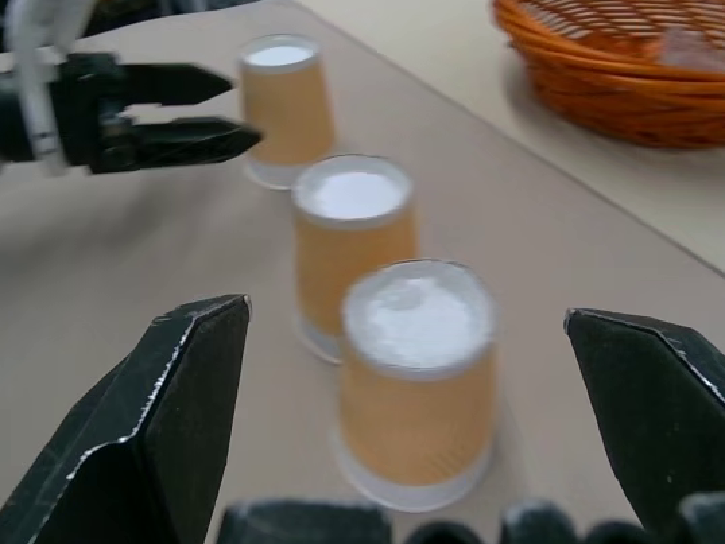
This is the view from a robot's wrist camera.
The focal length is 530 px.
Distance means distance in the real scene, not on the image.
[request] What's the distance between pixel column 673, row 307 and pixel column 340, row 485?
[reply] approximately 20.0 centimetres
[request] Depth check: which is nearer the camera, pixel column 673, row 307 or pixel column 311, row 125?
[reply] pixel column 673, row 307
[request] Would pixel column 266, row 81 be more than 20 centimetres from the camera in this shot? (Y/N)
[reply] Y
